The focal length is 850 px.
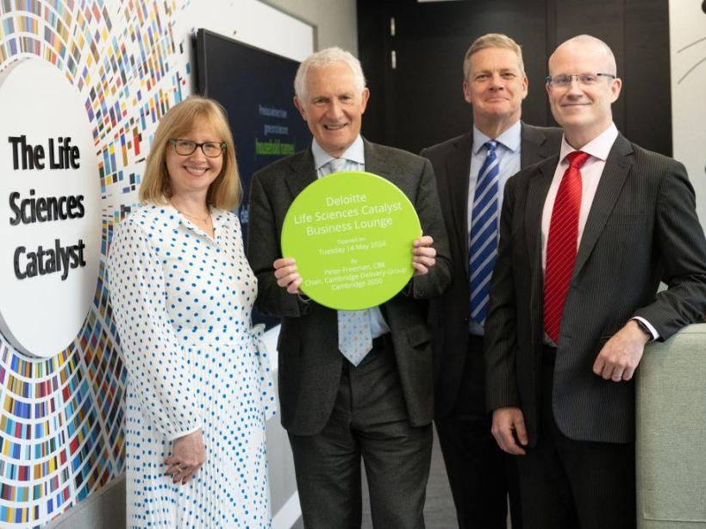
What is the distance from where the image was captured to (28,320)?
1975 mm

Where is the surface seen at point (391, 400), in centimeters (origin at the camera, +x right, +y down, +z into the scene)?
(11, 38, 234)

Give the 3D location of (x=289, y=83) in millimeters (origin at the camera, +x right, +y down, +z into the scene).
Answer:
(-313, -890, 4144)

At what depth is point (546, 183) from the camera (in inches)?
89.0

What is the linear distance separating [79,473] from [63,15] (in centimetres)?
122

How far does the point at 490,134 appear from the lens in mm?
2757

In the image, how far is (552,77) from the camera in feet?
7.24

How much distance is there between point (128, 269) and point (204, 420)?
17.5 inches

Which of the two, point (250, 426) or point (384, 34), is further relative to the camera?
point (384, 34)

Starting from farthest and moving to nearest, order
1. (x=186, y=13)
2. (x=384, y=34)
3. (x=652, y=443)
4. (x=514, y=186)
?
1. (x=384, y=34)
2. (x=186, y=13)
3. (x=514, y=186)
4. (x=652, y=443)

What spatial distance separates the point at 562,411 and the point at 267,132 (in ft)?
7.20

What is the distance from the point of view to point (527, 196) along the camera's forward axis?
7.48 ft

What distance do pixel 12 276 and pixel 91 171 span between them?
48cm

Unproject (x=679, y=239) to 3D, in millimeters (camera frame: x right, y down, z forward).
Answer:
(774, -58, 2016)

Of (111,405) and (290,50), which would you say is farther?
(290,50)

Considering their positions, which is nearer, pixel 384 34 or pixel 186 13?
pixel 186 13

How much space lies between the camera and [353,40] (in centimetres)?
588

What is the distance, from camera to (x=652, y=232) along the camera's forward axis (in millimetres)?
2060

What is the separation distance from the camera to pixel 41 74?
2.05 m

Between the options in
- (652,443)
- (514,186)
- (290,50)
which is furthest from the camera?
(290,50)

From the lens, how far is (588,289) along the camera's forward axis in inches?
81.8

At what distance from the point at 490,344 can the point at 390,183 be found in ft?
1.73

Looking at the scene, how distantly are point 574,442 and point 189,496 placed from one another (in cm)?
99
